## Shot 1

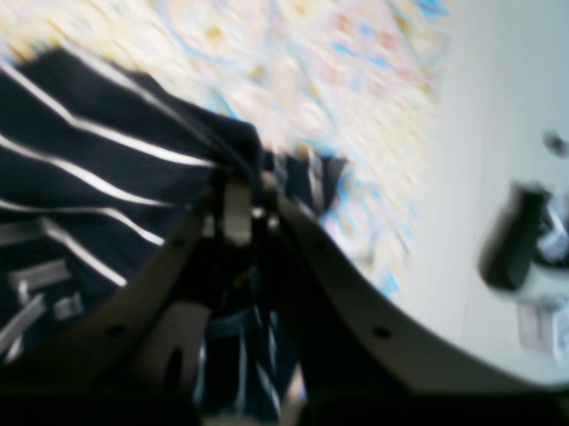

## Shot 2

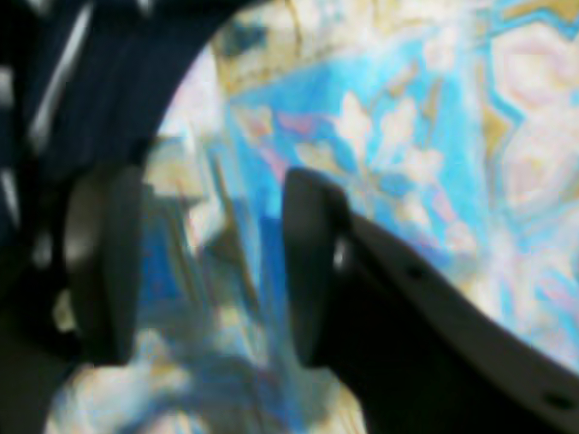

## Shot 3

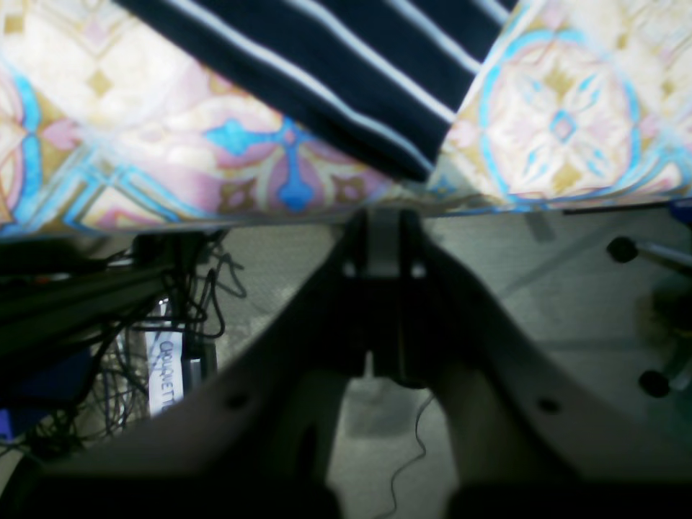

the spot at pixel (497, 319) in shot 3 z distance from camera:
0.07 metres
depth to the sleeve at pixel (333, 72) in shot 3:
0.15 metres
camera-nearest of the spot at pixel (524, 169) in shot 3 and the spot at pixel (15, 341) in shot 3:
the spot at pixel (524, 169) in shot 3
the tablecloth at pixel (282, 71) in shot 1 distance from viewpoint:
0.25 metres
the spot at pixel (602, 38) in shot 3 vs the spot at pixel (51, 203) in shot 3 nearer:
the spot at pixel (51, 203) in shot 3
